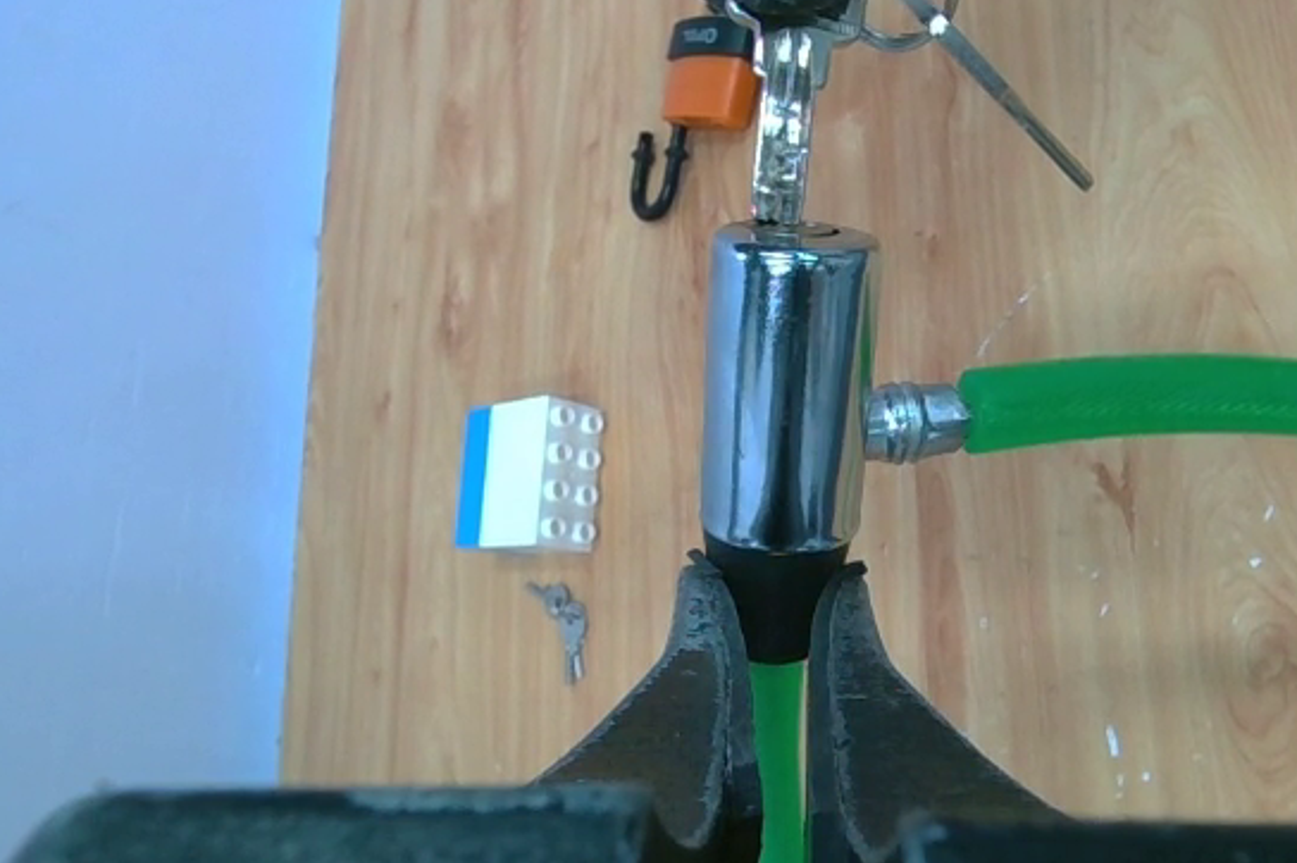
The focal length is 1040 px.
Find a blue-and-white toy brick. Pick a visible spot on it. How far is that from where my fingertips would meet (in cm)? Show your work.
Where the fingertips would meet: at (788, 593), depth: about 14.9 cm
Blue-and-white toy brick: at (530, 492), depth: about 43.4 cm
Forward = object depth - fingertip depth = 43.4 - 14.9 = 28.5 cm
Right of the fingertips: about -11.1 cm
Down from the fingertips: about -0.9 cm
Straight-line distance = sqrt(forward^2 + right^2 + down^2) = sqrt(28.5^2 + (-11.1)^2 + (-0.9)^2) = 30.6 cm
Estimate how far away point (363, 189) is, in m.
0.634
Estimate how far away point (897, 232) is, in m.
0.377
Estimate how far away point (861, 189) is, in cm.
39.0
